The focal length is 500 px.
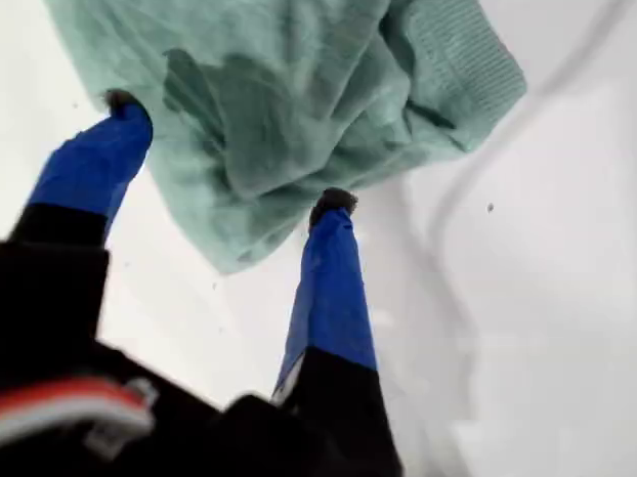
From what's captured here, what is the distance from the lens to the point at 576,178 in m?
0.189

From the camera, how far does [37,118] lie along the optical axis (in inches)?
10.18

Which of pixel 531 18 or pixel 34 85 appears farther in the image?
pixel 34 85

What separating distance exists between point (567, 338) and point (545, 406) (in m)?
0.044

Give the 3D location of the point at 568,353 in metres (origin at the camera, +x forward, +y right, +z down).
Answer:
(0.223, 0.110, 0.051)

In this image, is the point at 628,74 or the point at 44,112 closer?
the point at 628,74

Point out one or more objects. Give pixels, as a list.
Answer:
- ribbed collar (462, 54)

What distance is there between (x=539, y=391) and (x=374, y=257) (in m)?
0.101

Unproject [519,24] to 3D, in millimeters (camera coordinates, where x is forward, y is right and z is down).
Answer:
(170, 67, -72)

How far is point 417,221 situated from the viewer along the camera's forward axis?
0.710 feet

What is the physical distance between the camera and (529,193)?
0.196m

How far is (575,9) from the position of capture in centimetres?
16.4

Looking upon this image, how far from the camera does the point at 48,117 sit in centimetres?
25.6

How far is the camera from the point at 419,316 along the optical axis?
239mm

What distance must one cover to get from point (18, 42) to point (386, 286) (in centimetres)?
20.8

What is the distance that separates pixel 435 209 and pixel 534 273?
0.048m

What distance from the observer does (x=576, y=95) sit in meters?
0.176
